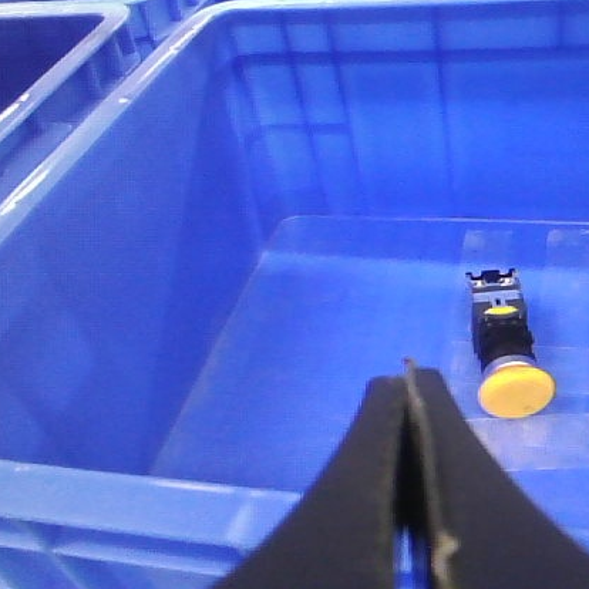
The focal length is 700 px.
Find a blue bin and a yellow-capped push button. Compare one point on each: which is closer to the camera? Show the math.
Blue bin: at (259, 228), depth: about 48.8 cm
Yellow-capped push button: at (515, 391), depth: about 36.7 cm
Compare the depths: 36.7 < 48.8
Closer to the camera: yellow-capped push button
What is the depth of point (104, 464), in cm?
33.2
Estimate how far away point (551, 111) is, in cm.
41.9
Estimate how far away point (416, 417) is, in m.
0.096
